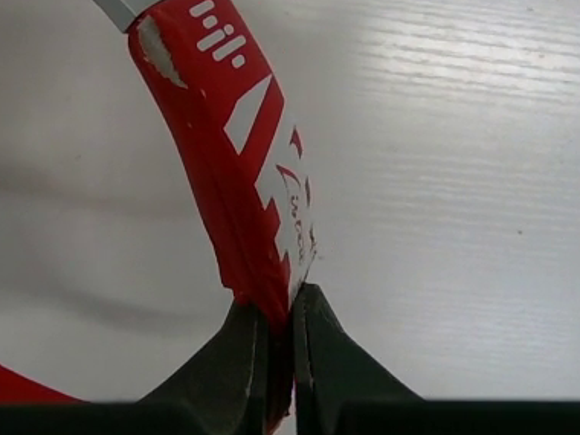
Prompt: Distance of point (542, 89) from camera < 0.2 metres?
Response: nope

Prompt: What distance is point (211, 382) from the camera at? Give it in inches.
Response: It's roughly 3.3 inches from the lens.

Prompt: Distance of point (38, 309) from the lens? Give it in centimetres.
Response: Close to 29.0 centimetres.

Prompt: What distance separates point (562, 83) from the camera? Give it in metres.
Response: Close to 0.246 metres.

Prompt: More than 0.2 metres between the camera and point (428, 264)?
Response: yep

